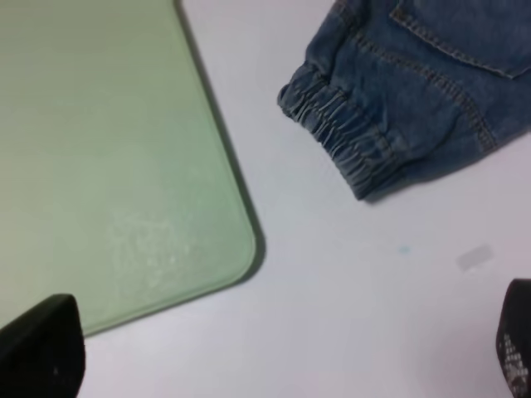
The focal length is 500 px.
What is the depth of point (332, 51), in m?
0.40
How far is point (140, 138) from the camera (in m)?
0.47
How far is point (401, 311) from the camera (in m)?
0.41
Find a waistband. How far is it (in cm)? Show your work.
Position in the image: (348, 133)
Endpoints: (293, 76), (386, 184)
Apparent span = √((386 - 293)² + (184 - 76)²) = 143 px
Actual span ≈ 11.1 cm
Distance = focal length · actual span / apparent span = 500 · 11.1 / 143 = 38.8 cm
